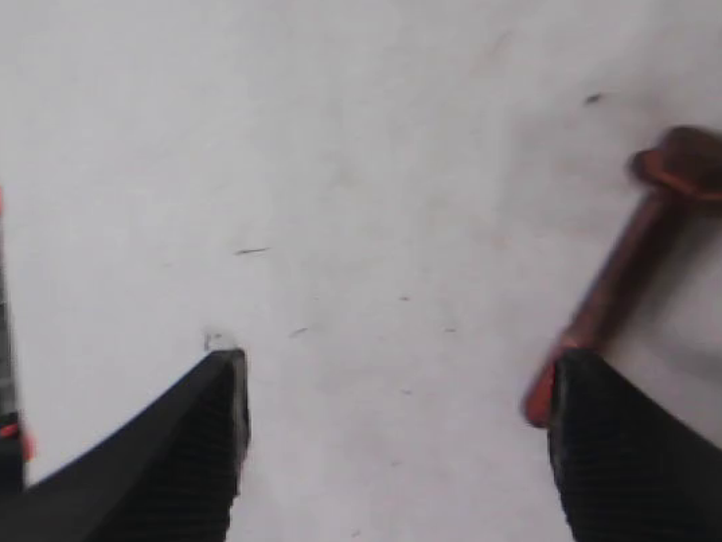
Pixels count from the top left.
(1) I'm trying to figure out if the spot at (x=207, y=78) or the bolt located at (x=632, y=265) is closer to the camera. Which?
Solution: The bolt located at (x=632, y=265) is the nearer one.
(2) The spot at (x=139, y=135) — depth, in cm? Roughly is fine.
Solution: Estimated at 31 cm.
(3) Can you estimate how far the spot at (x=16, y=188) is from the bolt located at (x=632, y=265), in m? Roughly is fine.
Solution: Estimated: 0.45 m.
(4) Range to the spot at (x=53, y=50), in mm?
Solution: That's 383 mm.
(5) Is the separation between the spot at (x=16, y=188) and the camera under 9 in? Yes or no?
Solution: no
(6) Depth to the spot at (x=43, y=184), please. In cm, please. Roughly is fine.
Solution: Roughly 42 cm from the viewpoint.
